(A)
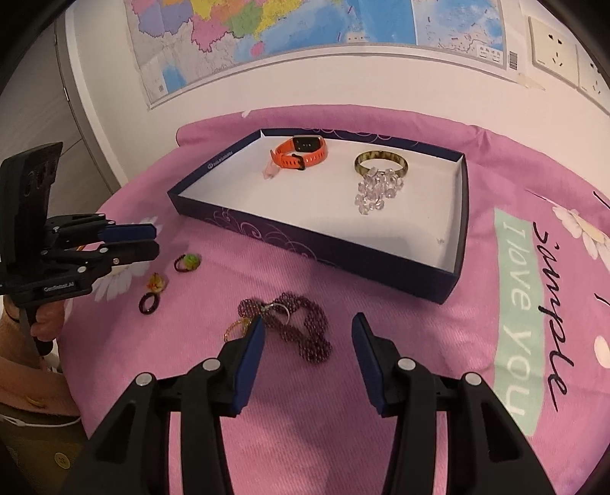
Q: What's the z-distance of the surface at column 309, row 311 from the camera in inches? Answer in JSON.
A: {"value_in": 5.8}
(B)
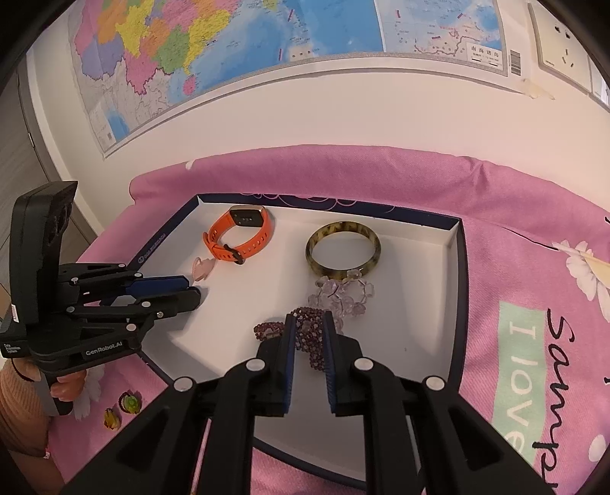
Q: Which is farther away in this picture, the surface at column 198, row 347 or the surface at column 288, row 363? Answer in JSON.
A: {"value": "surface at column 198, row 347"}
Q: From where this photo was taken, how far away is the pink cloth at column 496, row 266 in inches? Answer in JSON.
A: {"value_in": 5.8}
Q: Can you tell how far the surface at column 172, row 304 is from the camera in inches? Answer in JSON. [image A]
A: {"value_in": 6.6}
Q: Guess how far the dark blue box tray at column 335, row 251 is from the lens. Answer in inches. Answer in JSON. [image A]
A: {"value_in": 5.9}
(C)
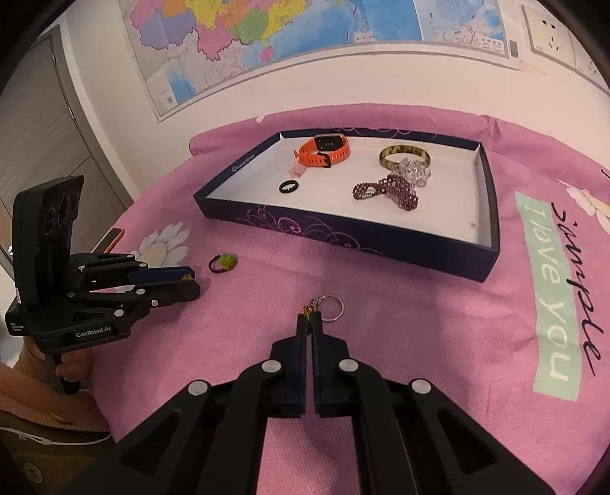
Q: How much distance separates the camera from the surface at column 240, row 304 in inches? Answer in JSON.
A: {"value_in": 6.6}
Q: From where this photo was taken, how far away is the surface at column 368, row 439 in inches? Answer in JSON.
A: {"value_in": 1.8}
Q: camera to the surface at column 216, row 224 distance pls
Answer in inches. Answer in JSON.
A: {"value_in": 9.8}
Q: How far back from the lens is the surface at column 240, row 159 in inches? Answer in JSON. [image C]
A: {"value_in": 11.4}
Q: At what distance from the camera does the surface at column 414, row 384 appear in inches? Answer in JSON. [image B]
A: {"value_in": 2.8}
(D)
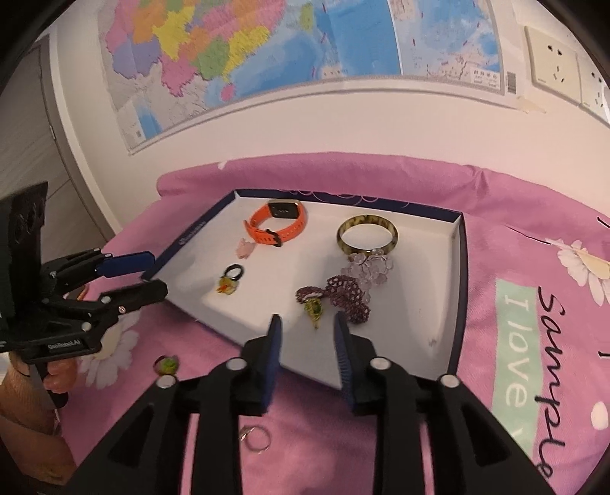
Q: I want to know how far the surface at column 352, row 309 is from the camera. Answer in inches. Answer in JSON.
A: {"value_in": 6.6}
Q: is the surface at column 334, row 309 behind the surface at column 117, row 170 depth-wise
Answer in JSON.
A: {"value": false}
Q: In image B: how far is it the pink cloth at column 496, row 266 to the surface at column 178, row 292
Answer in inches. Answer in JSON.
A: {"value_in": 10.3}
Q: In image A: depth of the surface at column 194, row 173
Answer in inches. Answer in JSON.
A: {"value_in": 10.2}
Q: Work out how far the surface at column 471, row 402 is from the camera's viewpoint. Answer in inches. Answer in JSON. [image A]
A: {"value_in": 2.0}
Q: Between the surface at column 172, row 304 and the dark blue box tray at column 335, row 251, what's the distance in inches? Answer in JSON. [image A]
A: {"value_in": 5.4}
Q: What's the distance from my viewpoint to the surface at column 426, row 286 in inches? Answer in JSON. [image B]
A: {"value_in": 6.2}
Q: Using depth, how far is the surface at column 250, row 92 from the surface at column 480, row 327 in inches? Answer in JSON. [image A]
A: {"value_in": 20.6}
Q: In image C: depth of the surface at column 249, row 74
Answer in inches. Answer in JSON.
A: {"value_in": 14.0}
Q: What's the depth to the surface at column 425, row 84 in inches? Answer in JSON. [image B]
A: {"value_in": 6.4}
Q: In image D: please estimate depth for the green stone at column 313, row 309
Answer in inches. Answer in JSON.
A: {"value_in": 7.1}
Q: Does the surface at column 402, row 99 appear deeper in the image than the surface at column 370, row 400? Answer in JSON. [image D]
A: {"value": true}
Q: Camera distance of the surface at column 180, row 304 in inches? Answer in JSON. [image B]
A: {"value_in": 6.6}
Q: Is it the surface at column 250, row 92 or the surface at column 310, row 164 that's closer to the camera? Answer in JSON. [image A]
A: {"value": "surface at column 310, row 164"}
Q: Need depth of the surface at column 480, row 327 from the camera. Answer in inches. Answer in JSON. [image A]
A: {"value_in": 4.6}
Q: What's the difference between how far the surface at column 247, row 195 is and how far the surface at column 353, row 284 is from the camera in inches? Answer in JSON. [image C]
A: {"value_in": 4.7}
